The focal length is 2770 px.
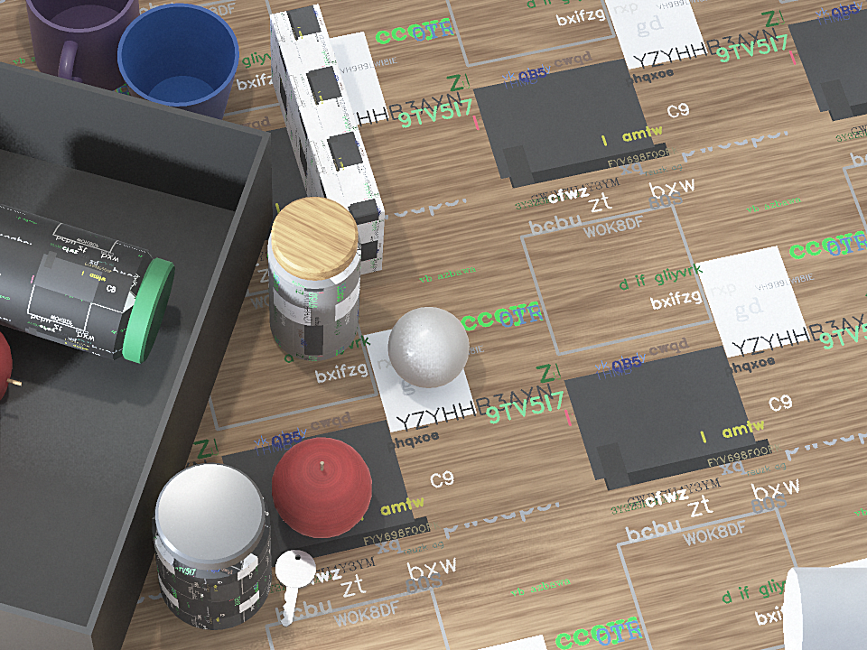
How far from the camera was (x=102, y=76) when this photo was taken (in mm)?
2019

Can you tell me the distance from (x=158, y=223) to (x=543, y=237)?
10.92 inches

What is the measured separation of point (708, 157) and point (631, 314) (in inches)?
5.69

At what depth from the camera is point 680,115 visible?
205.3cm

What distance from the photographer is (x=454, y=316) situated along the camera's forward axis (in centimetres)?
192.5

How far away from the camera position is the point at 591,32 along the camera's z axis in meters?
2.082

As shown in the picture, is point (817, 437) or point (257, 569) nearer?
point (257, 569)

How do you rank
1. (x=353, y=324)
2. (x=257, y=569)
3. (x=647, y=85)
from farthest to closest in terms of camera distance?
1. (x=647, y=85)
2. (x=353, y=324)
3. (x=257, y=569)

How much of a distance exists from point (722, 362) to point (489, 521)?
0.208 metres

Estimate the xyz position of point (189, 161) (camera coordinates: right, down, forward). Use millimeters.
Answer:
(-172, -115, 1950)

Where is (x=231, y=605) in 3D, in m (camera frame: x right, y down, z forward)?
(-0.132, 0.184, 1.815)

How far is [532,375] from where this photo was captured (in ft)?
6.402

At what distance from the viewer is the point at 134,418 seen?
6.300 ft

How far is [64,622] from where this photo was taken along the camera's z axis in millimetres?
1727

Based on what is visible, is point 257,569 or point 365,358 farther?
point 365,358

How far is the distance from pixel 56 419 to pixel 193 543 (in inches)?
8.21

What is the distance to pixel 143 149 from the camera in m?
1.953
